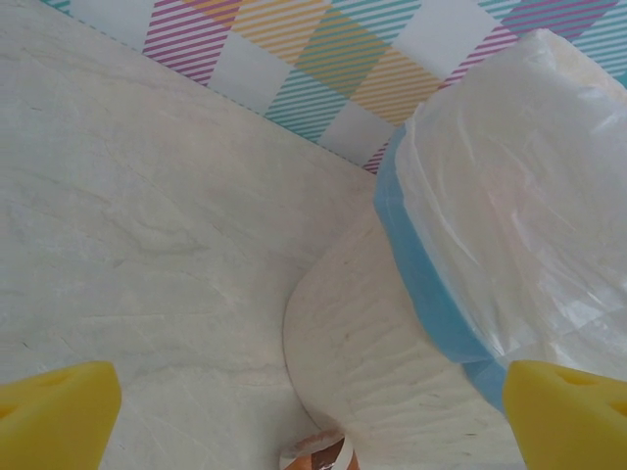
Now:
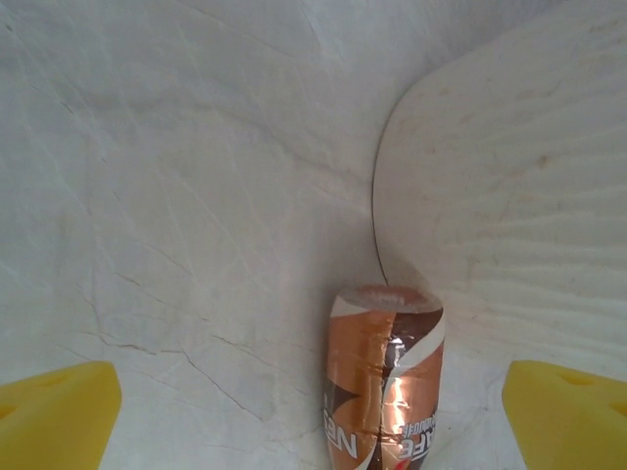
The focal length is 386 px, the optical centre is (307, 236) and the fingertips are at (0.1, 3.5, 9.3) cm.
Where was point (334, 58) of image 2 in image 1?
[235, 299]
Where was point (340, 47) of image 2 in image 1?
[237, 291]
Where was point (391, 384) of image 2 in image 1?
out of view
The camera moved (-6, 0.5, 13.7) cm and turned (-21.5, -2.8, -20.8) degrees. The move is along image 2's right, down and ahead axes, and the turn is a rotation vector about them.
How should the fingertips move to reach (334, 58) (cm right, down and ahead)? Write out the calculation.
In image 1: (235, 299)
Lens distortion: small
With the camera's turn undone = (235, 299) rotated by (21.5, 2.8, 20.8) degrees = (262, 129)
Disparity in x = 262 - 334 = -72 px
Pixels from centre = 262 - 307 = -45 px
Depth = (focal length * move right - pixels from centre * move ahead) / disparity = (386 * (-6) - (-45) * 13.7) / (-72) = (-2316 - (-616.5)) / (-72) = -1699.5 / (-72) = 23.6 cm
Right of the camera = (x - centre x) * depth / focal length = (334 - 307) * 23.6 / 386 = 1.7 cm
Down from the camera = (y - centre y) * depth / focal length = (58 - 236) * 23.6 / 386 = -10.9 cm
Offset = (right, down, depth) - fingertips = (1.7, -10.9, 23.6) - (0.1, 3.5, 9.3) = (1.6, -14.4, 14.3) cm
Is that point where the fingertips would close? no
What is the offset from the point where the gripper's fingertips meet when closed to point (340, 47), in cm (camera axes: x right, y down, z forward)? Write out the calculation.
In image 1: (237, 291)
Lens distortion: small
With the camera's turn undone = (237, 291) rotated by (21.5, 2.8, 20.8) degrees = (266, 121)
Disparity in x = 266 - 340 = -74 px
Pixels from centre = 266 - 307 = -41 px
Depth = (focal length * move right - pixels from centre * move ahead) / disparity = (386 * (-6) - (-41) * 13.7) / (-74) = (-2316 - (-561.7)) / (-74) = -1754.3 / (-74) = 23.7 cm
Right of the camera = (x - centre x) * depth / focal length = (340 - 307) * 23.7 / 386 = 2.0 cm
Down from the camera = (y - centre y) * depth / focal length = (47 - 236) * 23.7 / 386 = -11.6 cm
Offset = (right, down, depth) - fingertips = (2.0, -11.6, 23.7) - (0.1, 3.5, 9.3) = (1.9, -15.1, 14.4) cm
Is that point where the fingertips would close? no
